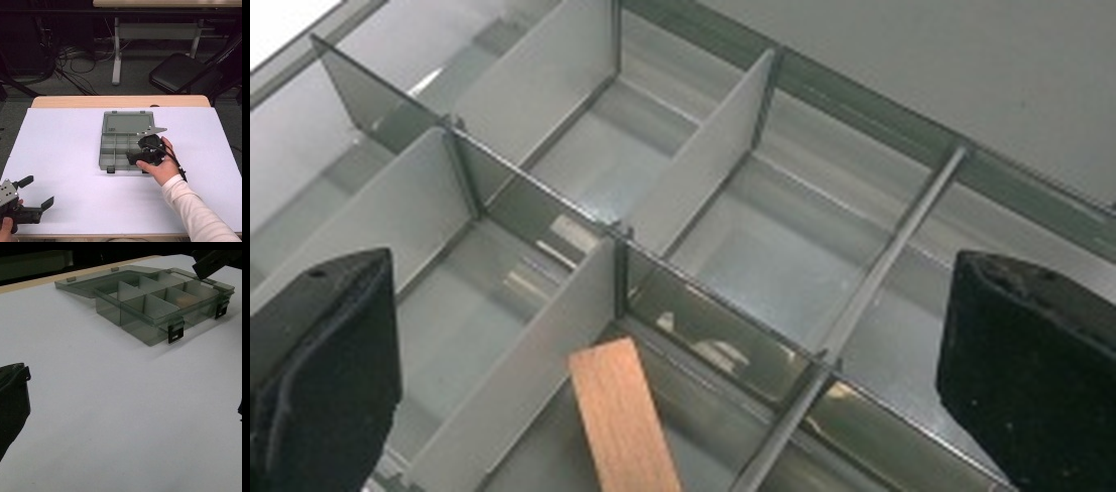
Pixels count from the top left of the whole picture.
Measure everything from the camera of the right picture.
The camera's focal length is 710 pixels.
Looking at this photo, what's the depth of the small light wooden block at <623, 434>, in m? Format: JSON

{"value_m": 0.140}

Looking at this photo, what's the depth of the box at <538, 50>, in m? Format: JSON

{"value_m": 0.172}

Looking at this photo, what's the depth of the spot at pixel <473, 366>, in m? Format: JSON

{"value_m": 0.170}

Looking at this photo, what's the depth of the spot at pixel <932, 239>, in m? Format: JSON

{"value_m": 0.195}

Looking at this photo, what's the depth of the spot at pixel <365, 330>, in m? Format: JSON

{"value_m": 0.078}

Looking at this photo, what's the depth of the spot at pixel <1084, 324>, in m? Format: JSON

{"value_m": 0.077}

